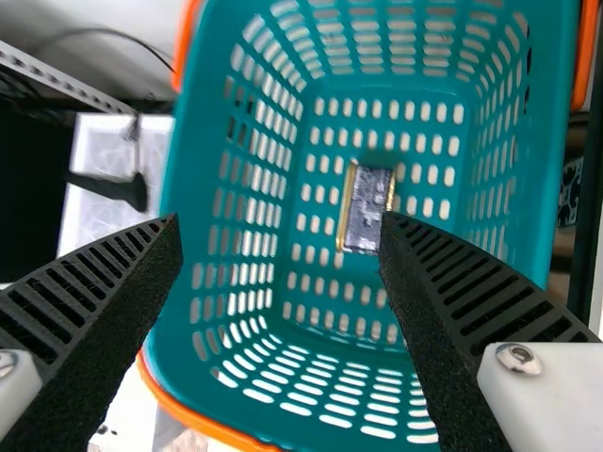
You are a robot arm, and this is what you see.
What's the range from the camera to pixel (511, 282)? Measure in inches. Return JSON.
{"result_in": 3.7}
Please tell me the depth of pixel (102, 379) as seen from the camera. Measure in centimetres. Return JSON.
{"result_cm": 8.7}
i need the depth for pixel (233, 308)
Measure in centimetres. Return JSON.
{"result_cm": 38.1}
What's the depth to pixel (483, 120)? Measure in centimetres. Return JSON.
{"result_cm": 36.4}
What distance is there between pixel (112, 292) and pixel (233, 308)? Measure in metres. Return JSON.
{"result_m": 0.300}
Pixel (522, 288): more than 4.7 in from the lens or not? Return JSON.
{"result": false}
